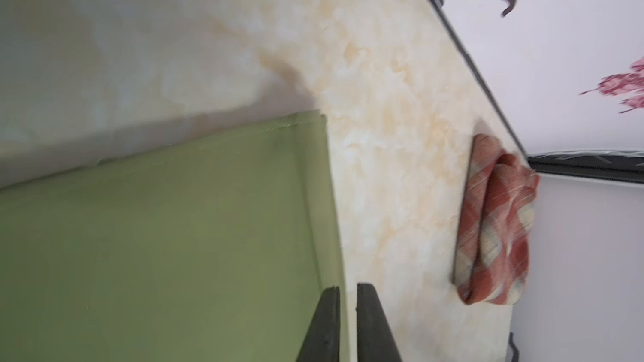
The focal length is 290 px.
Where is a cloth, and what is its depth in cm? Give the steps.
Pixel: (501, 183)
Endpoints: (487, 301), (504, 150)
Apparent size = √((504 - 487)² + (301 - 150)²) = 152 px
Real size ≈ 20.5 cm
Distance from the camera = focal length · real size / apparent size = 290 · 20.5 / 152 = 39.1 cm
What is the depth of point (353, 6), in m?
0.23
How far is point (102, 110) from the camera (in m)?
0.12
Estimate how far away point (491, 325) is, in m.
0.52
